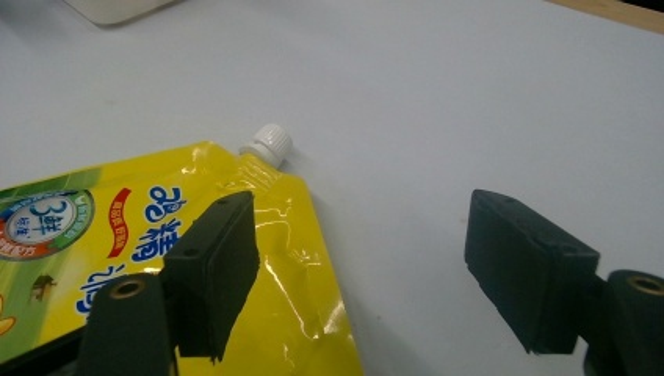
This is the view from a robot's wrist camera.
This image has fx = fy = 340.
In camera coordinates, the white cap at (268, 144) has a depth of 17.3 centimetres.
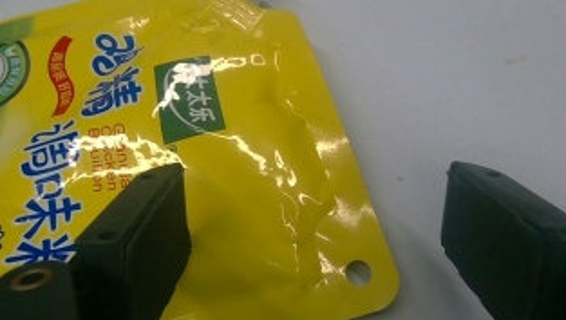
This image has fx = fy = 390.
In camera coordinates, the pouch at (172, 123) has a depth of 11.9 centimetres.
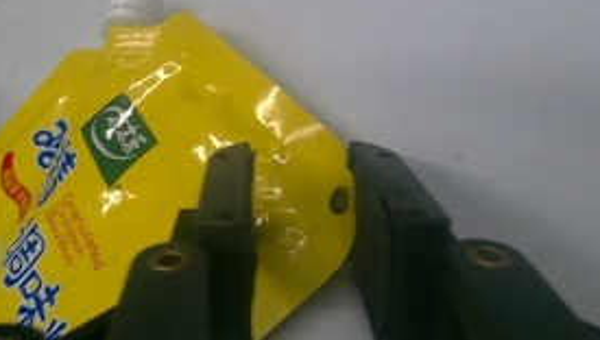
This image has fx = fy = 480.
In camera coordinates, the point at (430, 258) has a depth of 7.2 centimetres.
